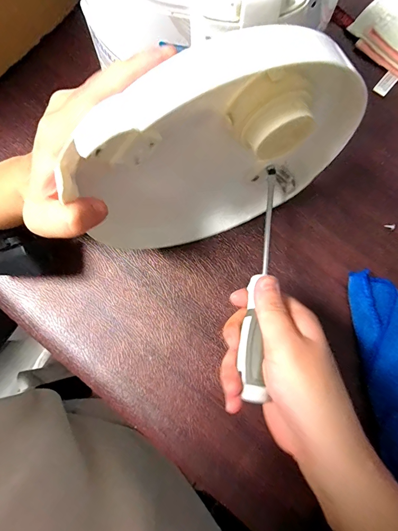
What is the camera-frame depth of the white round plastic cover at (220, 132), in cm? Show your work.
Opposite edges: (88, 234), (357, 70)
Real size across the line of sight ≈ 23.2 cm
Size in the image = √((357 - 88)² + (234 - 70)²) = 315 px
Focal length ≈ 320 px
Distance = focal length × real size / size in the image = 320 × 23.2 / 315 = 23.6 cm
